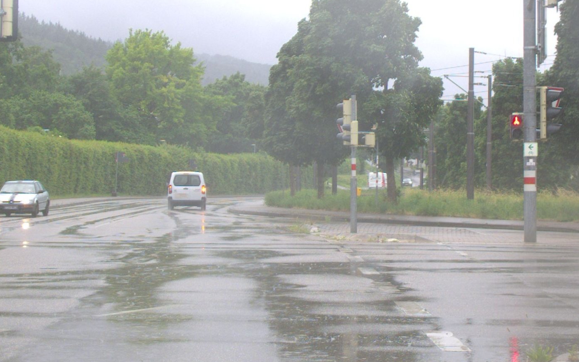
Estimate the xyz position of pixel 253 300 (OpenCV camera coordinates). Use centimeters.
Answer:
(-42, 138, 1664)

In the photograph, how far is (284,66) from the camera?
213 feet

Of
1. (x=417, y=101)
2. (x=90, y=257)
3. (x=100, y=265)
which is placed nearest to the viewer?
(x=100, y=265)

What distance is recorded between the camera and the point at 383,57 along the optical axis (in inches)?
2078

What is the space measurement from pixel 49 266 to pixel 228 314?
25.9 ft

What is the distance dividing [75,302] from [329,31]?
38.1m

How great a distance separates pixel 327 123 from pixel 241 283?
3531 centimetres

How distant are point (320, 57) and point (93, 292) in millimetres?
36300

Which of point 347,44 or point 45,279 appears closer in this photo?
point 45,279

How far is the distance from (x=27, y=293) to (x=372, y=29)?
36.9 meters

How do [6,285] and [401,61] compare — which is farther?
[401,61]

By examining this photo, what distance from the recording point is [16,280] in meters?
19.2

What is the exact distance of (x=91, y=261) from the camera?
23.1 meters

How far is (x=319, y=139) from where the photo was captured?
63.4 meters

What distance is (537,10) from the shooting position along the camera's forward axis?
31.8m

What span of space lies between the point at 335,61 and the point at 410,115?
11.5 feet

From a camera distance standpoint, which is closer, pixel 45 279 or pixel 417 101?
pixel 45 279

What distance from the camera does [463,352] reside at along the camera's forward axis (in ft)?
39.2

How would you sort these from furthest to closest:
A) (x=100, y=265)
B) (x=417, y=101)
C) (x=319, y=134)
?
(x=319, y=134) → (x=417, y=101) → (x=100, y=265)

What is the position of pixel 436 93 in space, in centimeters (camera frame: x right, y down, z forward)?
(548, -326, 5357)

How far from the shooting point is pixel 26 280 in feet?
63.6

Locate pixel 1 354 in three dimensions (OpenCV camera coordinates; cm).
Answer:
(-236, 141, 1169)

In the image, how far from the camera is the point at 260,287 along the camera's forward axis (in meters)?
18.5
